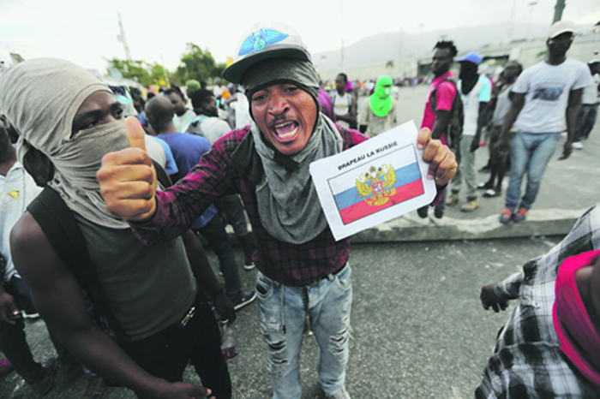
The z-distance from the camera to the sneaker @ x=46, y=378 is 1.7 m.
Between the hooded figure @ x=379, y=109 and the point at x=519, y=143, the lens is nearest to the point at x=519, y=143.
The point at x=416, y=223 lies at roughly 2.6 m from the camera.
